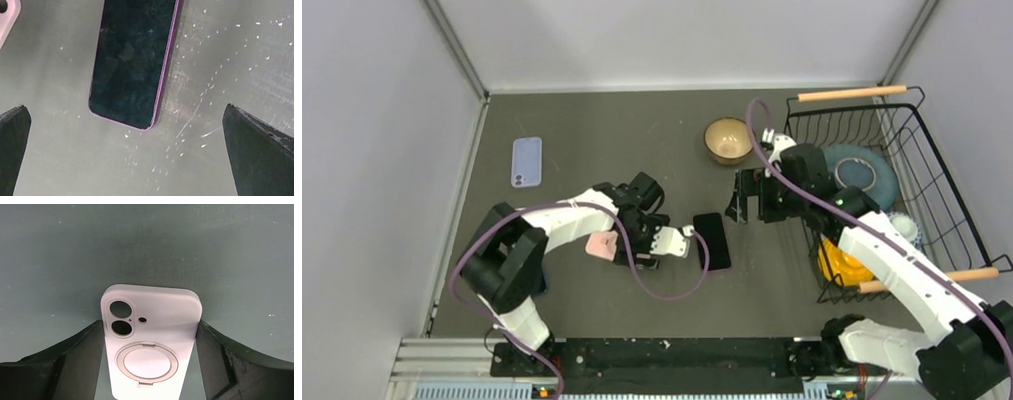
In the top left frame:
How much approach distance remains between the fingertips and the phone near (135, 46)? 12.9 centimetres
